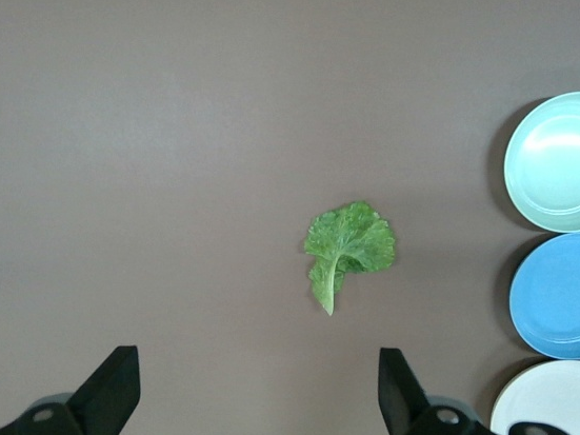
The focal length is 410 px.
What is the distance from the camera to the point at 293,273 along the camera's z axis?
63.7 centimetres

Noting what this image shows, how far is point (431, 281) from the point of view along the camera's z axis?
636 millimetres

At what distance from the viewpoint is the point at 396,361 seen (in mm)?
136

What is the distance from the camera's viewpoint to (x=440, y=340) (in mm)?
649

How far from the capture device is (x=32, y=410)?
0.10 meters

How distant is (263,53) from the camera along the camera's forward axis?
58.7cm

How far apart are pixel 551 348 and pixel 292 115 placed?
536mm

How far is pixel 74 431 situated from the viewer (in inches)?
3.81

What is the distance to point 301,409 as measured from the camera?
0.67m

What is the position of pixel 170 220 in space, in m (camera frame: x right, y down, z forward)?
(-0.185, 0.005, 0.625)

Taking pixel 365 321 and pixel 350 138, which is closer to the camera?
pixel 350 138

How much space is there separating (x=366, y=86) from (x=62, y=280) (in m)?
0.56

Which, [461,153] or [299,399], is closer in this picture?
[461,153]

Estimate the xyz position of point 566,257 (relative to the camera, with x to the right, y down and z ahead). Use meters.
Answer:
(0.420, 0.061, 0.619)

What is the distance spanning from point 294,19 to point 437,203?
0.34 metres

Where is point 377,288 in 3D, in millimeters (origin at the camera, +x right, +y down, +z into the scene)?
(136, 110, 638)

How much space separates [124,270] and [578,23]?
75.9 cm

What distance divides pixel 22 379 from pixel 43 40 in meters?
0.54

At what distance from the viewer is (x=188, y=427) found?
67.6 cm

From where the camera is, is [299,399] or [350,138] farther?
[299,399]

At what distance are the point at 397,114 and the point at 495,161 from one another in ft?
0.54
